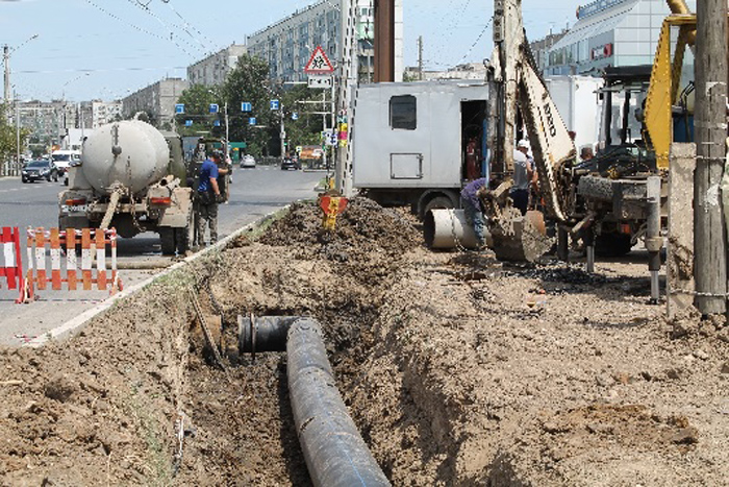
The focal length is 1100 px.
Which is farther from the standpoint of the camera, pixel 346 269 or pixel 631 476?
pixel 346 269

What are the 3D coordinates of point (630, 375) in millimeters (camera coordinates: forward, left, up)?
(7746, -1872, -931)

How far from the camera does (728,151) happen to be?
9.63m

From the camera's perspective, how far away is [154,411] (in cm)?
870

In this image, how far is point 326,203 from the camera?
62.5 ft

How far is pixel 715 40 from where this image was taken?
9.26 m

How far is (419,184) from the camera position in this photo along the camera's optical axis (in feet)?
78.1

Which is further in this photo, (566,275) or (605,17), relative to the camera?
(605,17)

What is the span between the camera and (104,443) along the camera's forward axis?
701 cm

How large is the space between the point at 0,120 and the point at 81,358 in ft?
240

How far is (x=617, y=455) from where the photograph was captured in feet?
18.9

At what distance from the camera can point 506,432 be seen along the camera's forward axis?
6.83 metres

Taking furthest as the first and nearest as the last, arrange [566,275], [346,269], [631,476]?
[346,269]
[566,275]
[631,476]

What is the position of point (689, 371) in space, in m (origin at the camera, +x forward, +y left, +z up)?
(7.79, -2.30, -0.91)

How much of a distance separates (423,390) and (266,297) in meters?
6.58

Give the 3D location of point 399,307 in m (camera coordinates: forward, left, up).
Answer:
(12.55, -0.40, -0.72)

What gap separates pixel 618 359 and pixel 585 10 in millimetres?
68532

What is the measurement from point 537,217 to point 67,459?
951cm

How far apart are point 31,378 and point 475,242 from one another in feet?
34.2

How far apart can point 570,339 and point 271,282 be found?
703cm

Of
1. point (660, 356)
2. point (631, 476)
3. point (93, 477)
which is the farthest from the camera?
point (660, 356)

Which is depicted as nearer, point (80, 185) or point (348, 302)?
point (348, 302)

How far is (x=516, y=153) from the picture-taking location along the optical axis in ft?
58.9
